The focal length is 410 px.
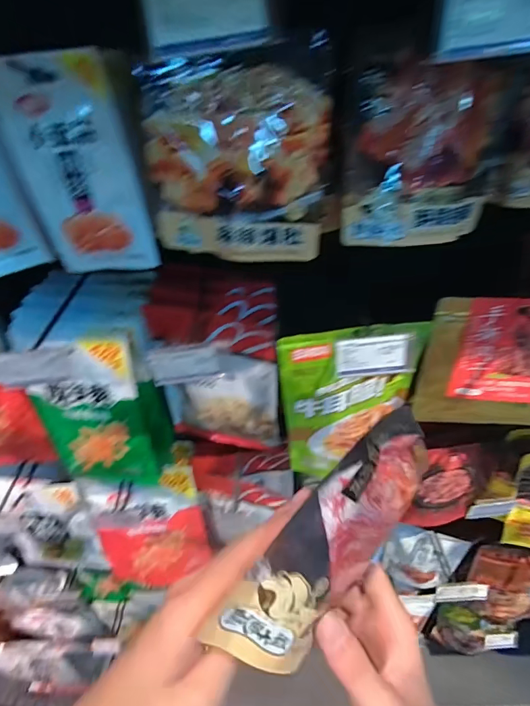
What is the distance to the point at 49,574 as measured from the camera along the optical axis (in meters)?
0.960

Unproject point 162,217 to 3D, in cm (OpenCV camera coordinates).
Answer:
(-9.9, -13.1, 39.3)

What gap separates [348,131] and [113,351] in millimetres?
343

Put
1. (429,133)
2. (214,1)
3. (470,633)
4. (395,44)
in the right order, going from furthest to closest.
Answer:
(470,633)
(429,133)
(395,44)
(214,1)

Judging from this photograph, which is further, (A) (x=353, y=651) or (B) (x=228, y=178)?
(B) (x=228, y=178)

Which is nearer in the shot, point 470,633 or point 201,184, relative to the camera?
point 201,184

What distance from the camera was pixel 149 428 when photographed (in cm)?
55.9

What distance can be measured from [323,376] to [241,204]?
220 mm

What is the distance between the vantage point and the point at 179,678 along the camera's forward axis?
211 millimetres

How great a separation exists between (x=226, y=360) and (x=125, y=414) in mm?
149

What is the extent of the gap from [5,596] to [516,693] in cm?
150.1

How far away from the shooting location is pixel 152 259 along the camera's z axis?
0.414 meters

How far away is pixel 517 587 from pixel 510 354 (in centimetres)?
67.4

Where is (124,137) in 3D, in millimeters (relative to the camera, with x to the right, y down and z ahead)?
(-119, -182, 346)

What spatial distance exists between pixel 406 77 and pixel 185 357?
0.299 metres

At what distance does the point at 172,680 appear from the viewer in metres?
0.208

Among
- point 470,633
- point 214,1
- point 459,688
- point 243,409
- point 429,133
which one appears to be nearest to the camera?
point 214,1

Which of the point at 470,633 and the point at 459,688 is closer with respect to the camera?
the point at 470,633

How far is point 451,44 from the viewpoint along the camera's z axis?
0.787ft

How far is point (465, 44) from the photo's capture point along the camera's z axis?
0.240 meters

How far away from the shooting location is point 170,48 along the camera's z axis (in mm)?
237

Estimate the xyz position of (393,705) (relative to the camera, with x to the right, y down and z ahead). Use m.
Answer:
(0.074, 0.203, 0.235)

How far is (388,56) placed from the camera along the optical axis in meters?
0.301
